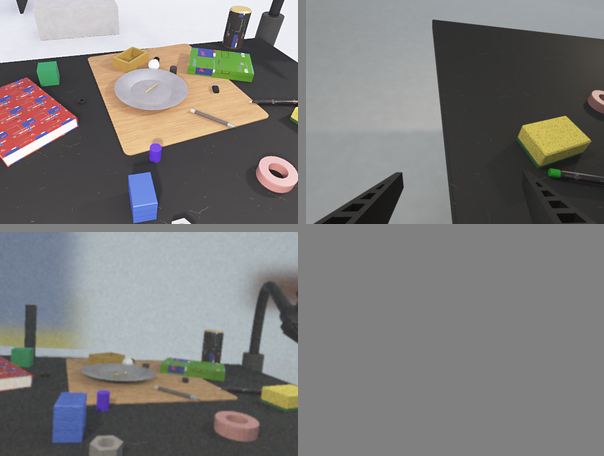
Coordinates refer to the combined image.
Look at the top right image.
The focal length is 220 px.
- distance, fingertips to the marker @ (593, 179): 22.7cm.
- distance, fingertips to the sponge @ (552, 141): 19.5cm.
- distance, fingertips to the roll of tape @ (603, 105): 39.6cm.
